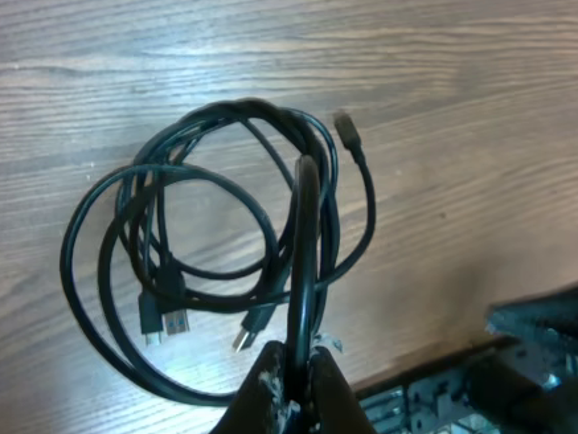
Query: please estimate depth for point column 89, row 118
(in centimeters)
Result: 35 cm
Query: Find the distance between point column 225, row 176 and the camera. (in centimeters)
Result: 39 cm
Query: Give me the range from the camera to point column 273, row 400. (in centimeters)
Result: 7 cm
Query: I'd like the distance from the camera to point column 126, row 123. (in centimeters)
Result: 36 cm
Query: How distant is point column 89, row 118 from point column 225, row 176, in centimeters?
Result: 12 cm
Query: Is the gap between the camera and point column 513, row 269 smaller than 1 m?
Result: yes
